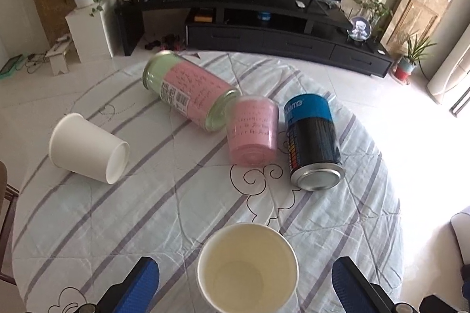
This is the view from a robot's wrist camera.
If motion from the green-and-pink canister's position to the paper cup @ (x=80, y=147)'s position continued one more equal step, would it end up to the left or right of the paper cup @ (x=80, y=147)?
left
When swapping the paper cup @ (x=80, y=147) and the pink cup @ (x=252, y=118), which object travels toward the right of the frame: the pink cup @ (x=252, y=118) or the paper cup @ (x=80, y=147)?
the paper cup
